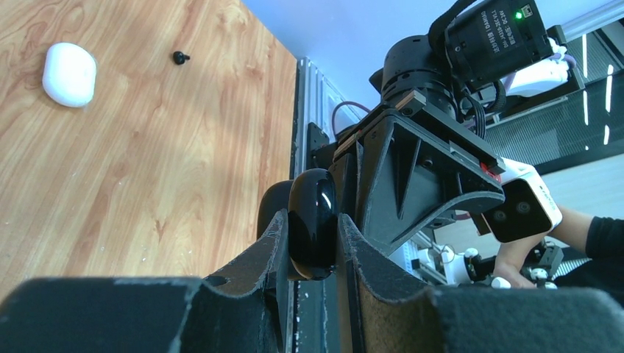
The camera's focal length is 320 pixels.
How far from the camera would you say the black case seen at (315, 194) is? Reply in plain English.
Answer: In camera coordinates, the black case seen at (315, 194) has a depth of 14.3cm.
Can u tell how long the white case seen at (69, 73) is
Reply in plain English.
Answer: At its longest, the white case seen at (69, 73) measures roughly 6.3cm.
Judging from the image, how far is the black case seen at (315, 194) from the white case seen at (69, 73)? Reply in plain English.
Answer: Between the black case seen at (315, 194) and the white case seen at (69, 73), the distance is 30.2cm.
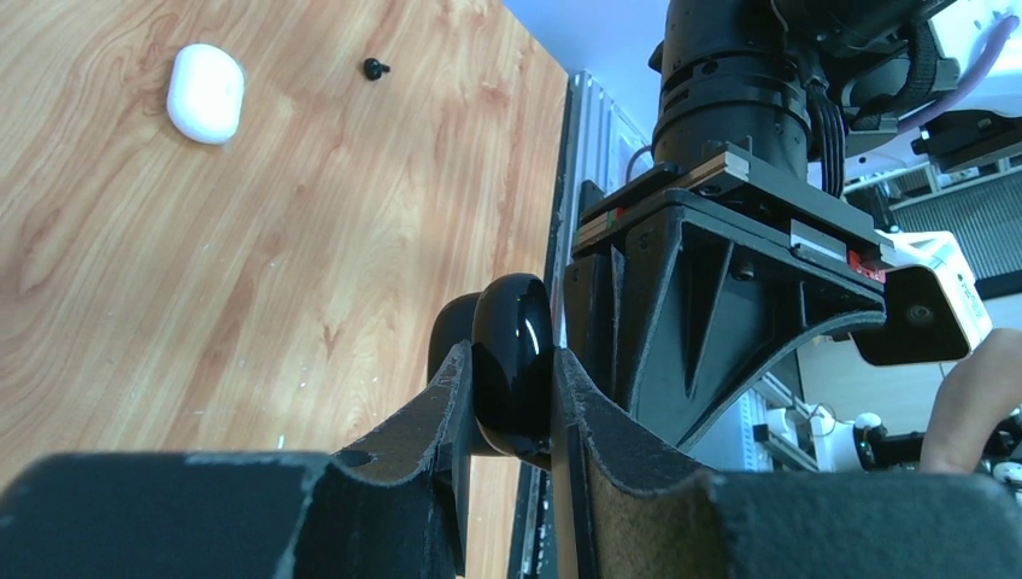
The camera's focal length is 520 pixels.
How far from the camera would you say the white case seen at (206, 92) is? Reply in plain English.
Answer: In camera coordinates, the white case seen at (206, 92) has a depth of 31.9cm.
Judging from the image, how far is the white case seen at (206, 92) from the glossy black case seen at (514, 344)? Reply in plain English.
Answer: Between the white case seen at (206, 92) and the glossy black case seen at (514, 344), the distance is 29.8cm.
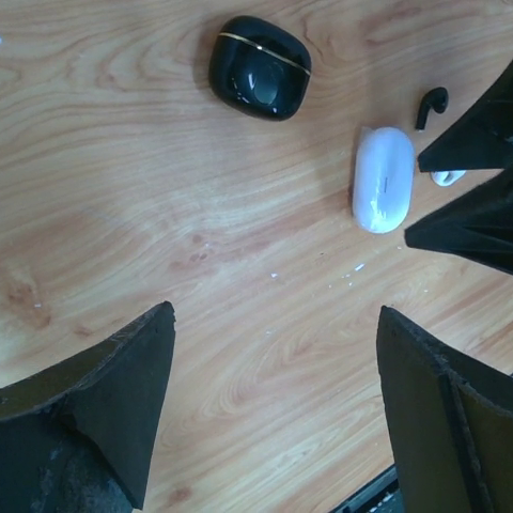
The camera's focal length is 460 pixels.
How far from the camera would you say the white case seen at (384, 179) is? Reply in plain English.
Answer: In camera coordinates, the white case seen at (384, 179) has a depth of 28.9cm.
Judging from the image, how far is the white case seen at (384, 179) from the black earbud seen at (431, 104)? Reply in plain English.
Answer: Between the white case seen at (384, 179) and the black earbud seen at (431, 104), the distance is 7.1cm.
